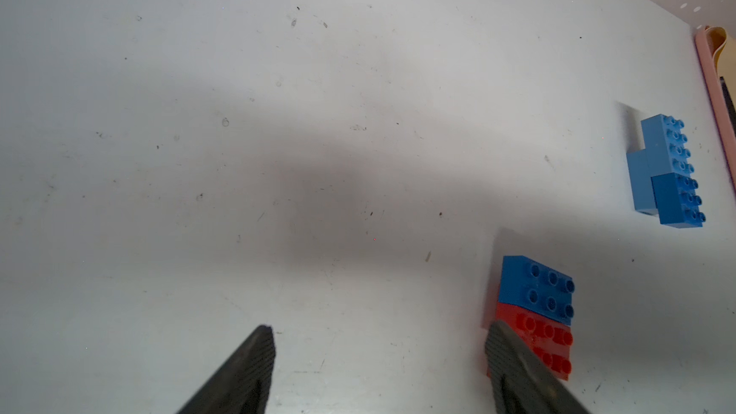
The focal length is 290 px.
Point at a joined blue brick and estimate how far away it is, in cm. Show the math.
Position in the image: (666, 153)
Edges: (660, 114), (671, 172)
Span in pixels = sqrt((671 - 660)^2 + (172 - 114)^2) = 59 px
True span: about 6.2 cm
Depth = focal length * true span / span in pixels = 290 * 6.2 / 59 = 30.5 cm
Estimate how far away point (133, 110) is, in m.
0.177
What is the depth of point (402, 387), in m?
0.190
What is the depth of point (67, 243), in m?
0.151
